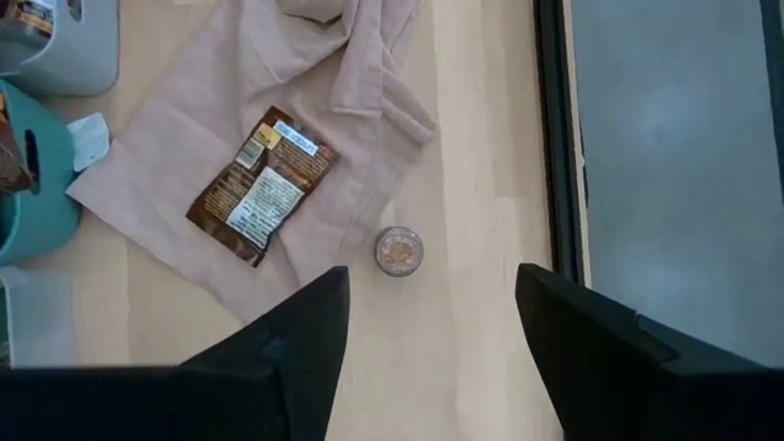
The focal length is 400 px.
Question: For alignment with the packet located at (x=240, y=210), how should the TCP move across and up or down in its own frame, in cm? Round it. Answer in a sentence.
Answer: Move the gripper 14 centimetres to the left and 6 centimetres down.

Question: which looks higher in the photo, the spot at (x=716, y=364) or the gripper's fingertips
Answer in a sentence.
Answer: The gripper's fingertips are higher in the photo.

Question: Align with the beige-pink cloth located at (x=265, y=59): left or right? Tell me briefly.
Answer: Left, judging by the image.

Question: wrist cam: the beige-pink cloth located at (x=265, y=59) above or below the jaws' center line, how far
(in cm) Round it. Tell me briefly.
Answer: Around 6 centimetres up, I think.

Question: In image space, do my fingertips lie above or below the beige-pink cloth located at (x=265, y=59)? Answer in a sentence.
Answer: The fingertips appear below the beige-pink cloth located at (x=265, y=59) in the photo.

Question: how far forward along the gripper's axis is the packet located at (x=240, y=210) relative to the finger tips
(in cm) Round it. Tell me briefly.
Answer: Approx. 23 centimetres.

